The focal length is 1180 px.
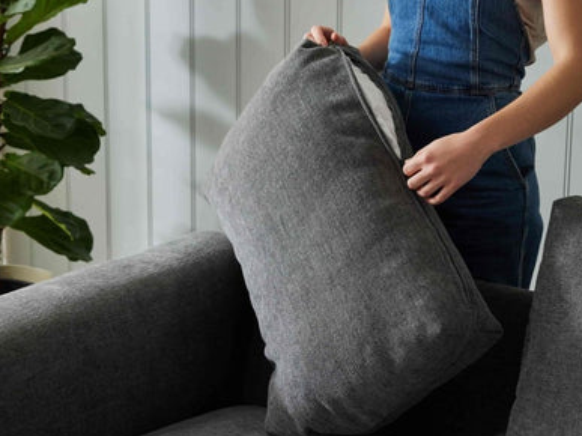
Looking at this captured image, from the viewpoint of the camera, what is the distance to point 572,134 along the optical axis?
224 cm

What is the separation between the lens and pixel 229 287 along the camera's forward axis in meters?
1.96

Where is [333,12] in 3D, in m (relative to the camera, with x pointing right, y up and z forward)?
(0.09, 0.43, 2.47)

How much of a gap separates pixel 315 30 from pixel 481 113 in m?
0.30

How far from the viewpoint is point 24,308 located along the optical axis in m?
1.72

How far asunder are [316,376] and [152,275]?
0.37m

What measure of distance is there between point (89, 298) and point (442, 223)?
0.54m

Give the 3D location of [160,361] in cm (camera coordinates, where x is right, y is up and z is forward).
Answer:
(-20, -22, 183)

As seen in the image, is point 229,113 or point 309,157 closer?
point 309,157

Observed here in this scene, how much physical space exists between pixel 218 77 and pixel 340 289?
117 cm

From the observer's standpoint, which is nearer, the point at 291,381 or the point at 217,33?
the point at 291,381

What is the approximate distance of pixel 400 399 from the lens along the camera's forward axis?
1.62 m

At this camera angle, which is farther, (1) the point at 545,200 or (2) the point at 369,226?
(1) the point at 545,200

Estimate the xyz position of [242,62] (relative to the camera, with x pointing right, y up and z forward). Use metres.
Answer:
(-0.11, 0.35, 2.63)

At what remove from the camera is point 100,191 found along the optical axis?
292cm

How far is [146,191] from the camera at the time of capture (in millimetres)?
2840

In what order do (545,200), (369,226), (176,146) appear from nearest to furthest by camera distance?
(369,226), (545,200), (176,146)

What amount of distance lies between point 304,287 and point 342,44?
1.40 feet

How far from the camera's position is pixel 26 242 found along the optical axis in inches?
121

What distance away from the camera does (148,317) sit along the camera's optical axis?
182cm

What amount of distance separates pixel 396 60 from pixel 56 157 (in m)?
0.95

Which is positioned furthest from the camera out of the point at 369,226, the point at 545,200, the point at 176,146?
the point at 176,146

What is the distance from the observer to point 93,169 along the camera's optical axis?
2.91 metres
